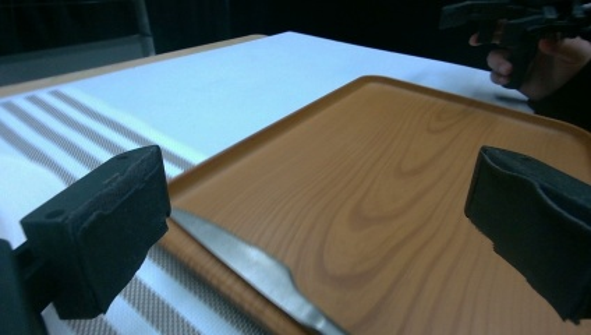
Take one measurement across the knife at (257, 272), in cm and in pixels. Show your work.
True size: about 1.9 cm
Edges: (249, 282), (271, 256)
Size in the image = sqrt((271 - 249)^2 + (282 - 256)^2) = 34 px
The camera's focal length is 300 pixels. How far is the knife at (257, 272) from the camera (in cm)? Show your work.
Depth = focal length * true size / size in the image = 300 * 1.9 / 34 = 16.8 cm
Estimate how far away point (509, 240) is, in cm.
7.2
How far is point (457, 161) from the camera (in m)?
0.282
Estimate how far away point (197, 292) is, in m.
0.157
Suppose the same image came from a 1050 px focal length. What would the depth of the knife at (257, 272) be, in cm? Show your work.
Depth = focal length * true size / size in the image = 1050 * 1.9 / 34 = 58.7 cm
